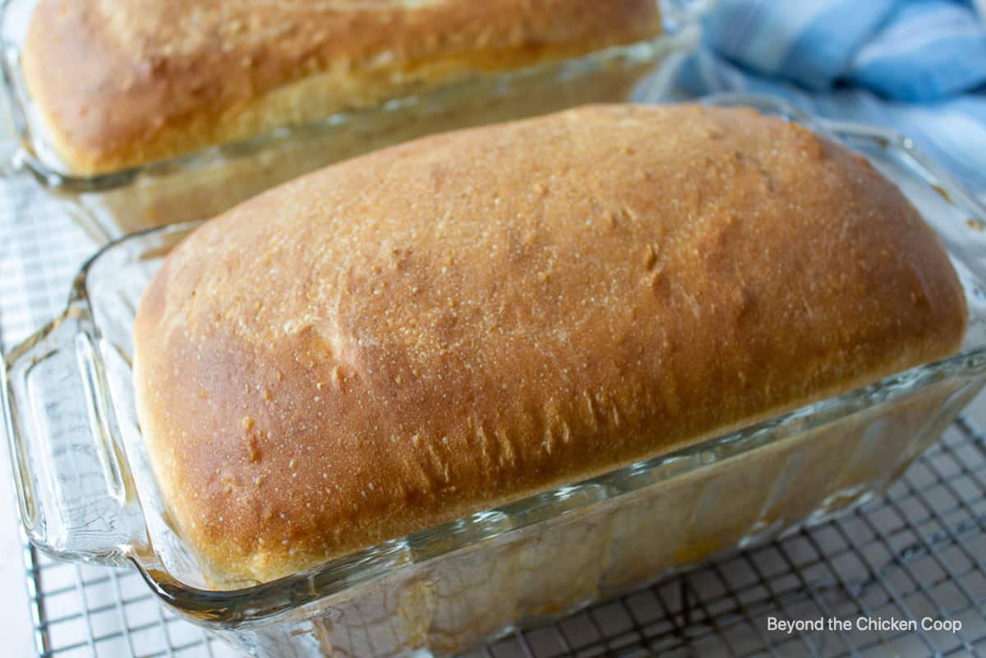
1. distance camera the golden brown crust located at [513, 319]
13 inches
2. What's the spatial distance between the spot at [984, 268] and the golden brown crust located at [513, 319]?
5 inches
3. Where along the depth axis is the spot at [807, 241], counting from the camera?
14 inches
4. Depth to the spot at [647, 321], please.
14 inches
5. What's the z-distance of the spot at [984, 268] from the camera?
15 inches
